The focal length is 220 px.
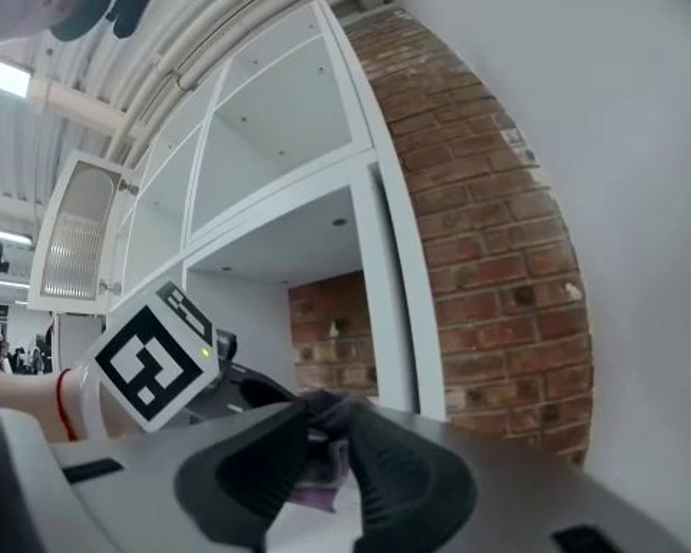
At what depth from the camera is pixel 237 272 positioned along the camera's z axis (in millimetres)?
311

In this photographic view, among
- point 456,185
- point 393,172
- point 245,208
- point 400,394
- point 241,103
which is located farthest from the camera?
point 456,185

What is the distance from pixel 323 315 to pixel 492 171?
509 millimetres

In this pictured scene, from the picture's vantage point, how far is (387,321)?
13.2cm

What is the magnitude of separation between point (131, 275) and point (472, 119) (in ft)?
3.265

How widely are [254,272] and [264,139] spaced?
338 mm

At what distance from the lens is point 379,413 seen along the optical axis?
3.27 inches

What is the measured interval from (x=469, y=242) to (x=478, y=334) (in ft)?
0.593

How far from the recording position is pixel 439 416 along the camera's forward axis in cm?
11.4

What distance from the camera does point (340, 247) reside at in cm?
28.1

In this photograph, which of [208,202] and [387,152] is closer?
[387,152]

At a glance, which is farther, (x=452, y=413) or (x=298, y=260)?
(x=452, y=413)

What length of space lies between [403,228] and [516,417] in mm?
443

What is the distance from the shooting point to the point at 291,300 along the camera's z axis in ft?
1.810

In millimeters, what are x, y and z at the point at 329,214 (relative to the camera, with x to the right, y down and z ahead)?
(-15, -58, 198)

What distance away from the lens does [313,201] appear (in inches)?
6.94

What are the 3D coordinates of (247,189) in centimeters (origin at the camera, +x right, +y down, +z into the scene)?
(-19.4, -17.7, 39.6)

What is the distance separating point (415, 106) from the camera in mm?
510

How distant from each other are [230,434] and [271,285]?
1.243 feet

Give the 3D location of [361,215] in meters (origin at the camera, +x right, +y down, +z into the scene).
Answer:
(0.012, -0.044, 0.154)

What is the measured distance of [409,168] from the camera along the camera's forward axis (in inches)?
19.02

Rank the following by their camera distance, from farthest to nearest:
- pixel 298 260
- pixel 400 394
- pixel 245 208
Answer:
pixel 298 260, pixel 245 208, pixel 400 394

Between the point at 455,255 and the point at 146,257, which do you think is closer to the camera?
the point at 455,255
